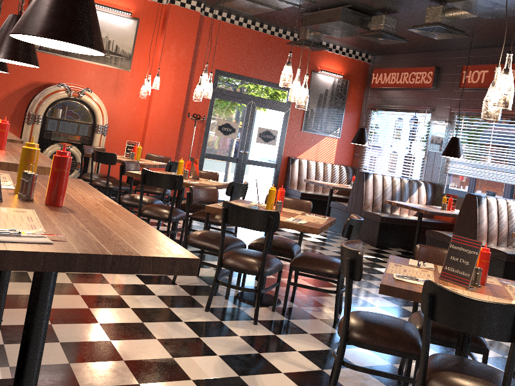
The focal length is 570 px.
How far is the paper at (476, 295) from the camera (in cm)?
287.8
